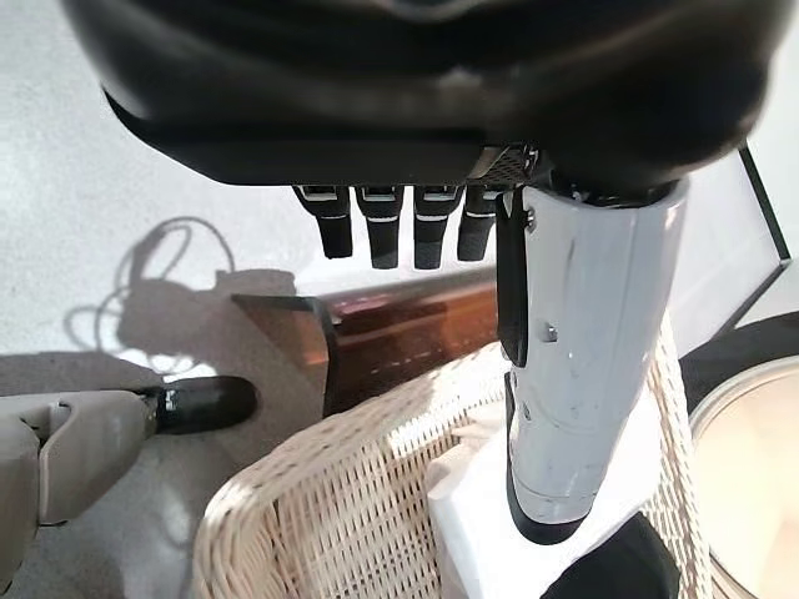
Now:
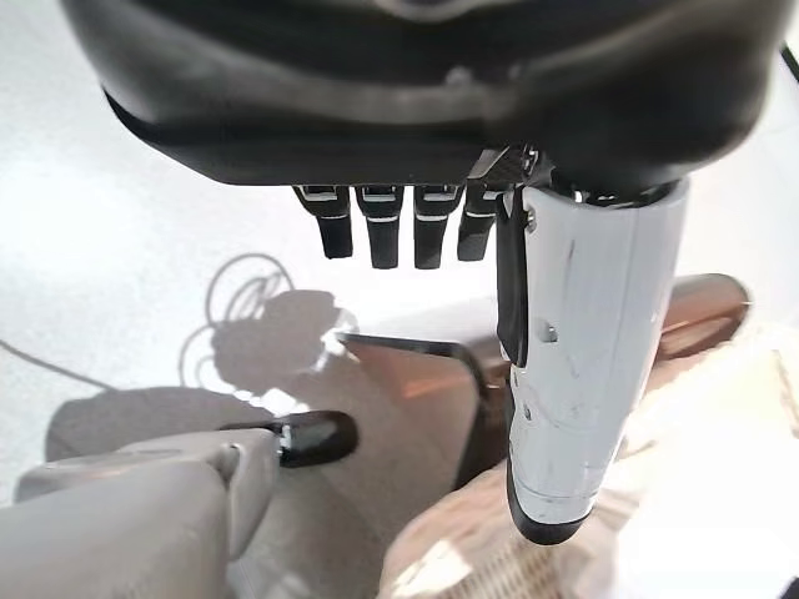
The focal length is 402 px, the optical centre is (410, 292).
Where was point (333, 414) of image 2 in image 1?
[229, 380]
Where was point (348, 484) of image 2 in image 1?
[243, 451]
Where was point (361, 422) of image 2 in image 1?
[261, 388]
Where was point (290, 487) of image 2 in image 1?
[175, 453]
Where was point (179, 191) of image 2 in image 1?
[53, 125]
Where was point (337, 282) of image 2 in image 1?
[241, 241]
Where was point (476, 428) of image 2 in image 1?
[325, 384]
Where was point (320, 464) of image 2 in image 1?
[212, 431]
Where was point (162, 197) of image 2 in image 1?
[32, 130]
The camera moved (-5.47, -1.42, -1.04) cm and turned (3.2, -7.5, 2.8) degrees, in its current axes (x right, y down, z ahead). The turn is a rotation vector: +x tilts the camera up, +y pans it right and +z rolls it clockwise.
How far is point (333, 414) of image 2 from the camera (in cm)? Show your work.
Match in image 1: (229, 380)
Lens distortion: small
Without the rotation = (229, 380) rotated by (-3.2, 7.5, -2.8) degrees = (292, 406)
Disparity in x = 292 - 333 = -41 px
Pixels from centre = 292 - 410 = -118 px
Depth = (focal length · move right - pixels from centre · move ahead) / disparity = (402 · (-5.47) - (-118) · (-1.04)) / (-41) = (-2198.94 - 122.72) / (-41) = -2321.66 / (-41) = 56.6 cm
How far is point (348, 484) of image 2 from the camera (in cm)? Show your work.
Match in image 1: (243, 451)
Lens distortion: small
Without the rotation = (243, 451) rotated by (-3.2, 7.5, -2.8) degrees = (307, 477)
Disparity in x = 307 - 348 = -41 px
Pixels from centre = 307 - 410 = -103 px
Depth = (focal length · move right - pixels from centre · move ahead) / disparity = (402 · (-5.47) - (-103) · (-1.04)) / (-41) = (-2198.94 - 107.12) / (-41) = -2306.06 / (-41) = 56.2 cm
